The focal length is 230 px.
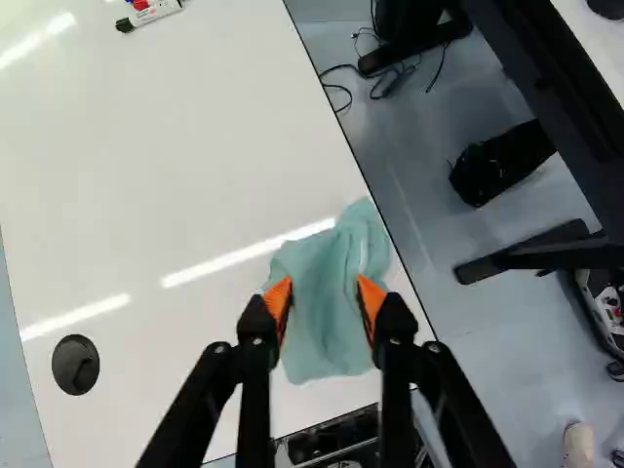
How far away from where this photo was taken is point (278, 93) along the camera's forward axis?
1.162ft

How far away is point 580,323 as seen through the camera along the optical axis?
97.7 cm

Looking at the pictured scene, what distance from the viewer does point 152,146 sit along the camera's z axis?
0.362 meters

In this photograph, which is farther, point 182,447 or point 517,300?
point 517,300

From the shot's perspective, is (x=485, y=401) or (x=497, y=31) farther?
(x=485, y=401)

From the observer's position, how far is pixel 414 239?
1.072m

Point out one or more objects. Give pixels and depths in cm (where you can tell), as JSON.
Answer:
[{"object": "crumpled towel", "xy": [330, 335]}, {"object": "black round cap", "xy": [74, 365], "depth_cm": 33.8}]

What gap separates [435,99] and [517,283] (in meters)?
0.936

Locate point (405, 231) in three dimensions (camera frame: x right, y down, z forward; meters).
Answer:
(0.388, -0.056, 1.078)

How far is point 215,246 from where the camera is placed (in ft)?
1.105

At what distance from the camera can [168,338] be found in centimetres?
32.8

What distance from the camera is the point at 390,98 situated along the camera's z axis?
3.769 ft

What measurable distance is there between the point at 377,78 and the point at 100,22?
3.672 feet

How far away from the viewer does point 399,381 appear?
10.3 cm

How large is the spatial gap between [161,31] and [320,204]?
41.2cm

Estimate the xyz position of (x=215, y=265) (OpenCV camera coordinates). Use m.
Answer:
(-0.151, 0.031, 0.334)

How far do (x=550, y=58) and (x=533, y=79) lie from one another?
0.056m

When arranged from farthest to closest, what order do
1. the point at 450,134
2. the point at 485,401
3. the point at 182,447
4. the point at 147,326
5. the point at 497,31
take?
the point at 450,134 > the point at 485,401 > the point at 497,31 > the point at 147,326 > the point at 182,447
